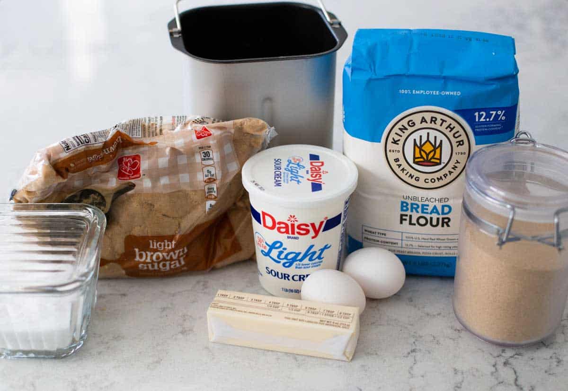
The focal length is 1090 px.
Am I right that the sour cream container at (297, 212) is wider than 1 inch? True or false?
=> true
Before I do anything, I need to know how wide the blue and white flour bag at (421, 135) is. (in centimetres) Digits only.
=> 13.9
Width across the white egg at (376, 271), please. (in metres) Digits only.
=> 0.042
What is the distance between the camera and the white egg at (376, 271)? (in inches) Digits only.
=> 36.2
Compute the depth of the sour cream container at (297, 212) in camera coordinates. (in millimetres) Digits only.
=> 897
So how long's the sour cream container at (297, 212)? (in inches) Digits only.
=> 5.0
